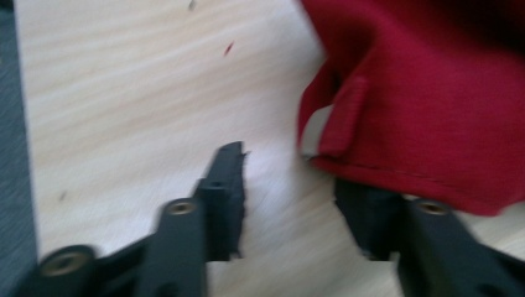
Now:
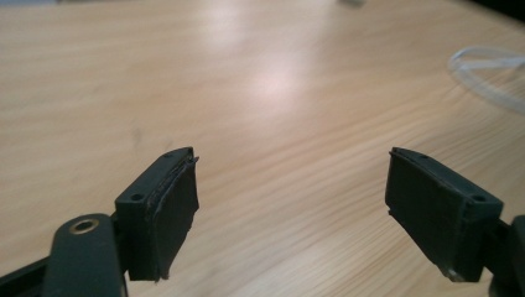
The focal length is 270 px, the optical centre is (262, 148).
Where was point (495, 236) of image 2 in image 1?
on the gripper
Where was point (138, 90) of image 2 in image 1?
out of view
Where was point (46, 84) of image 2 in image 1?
out of view
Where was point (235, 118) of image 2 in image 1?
out of view
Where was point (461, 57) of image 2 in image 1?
out of view
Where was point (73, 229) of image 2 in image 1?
on the gripper
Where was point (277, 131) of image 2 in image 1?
out of view
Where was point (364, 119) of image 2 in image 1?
out of view
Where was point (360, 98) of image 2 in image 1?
out of view
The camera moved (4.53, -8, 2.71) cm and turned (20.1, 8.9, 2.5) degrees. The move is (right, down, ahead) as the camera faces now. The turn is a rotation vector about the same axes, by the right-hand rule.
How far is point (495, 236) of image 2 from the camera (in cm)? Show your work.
Match in image 1: it moves with the camera, so can't triangulate
Estimated depth: about 6.4 cm
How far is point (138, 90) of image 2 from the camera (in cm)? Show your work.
Match in image 1: out of view, so can't triangulate
Estimated depth: about 25.5 cm
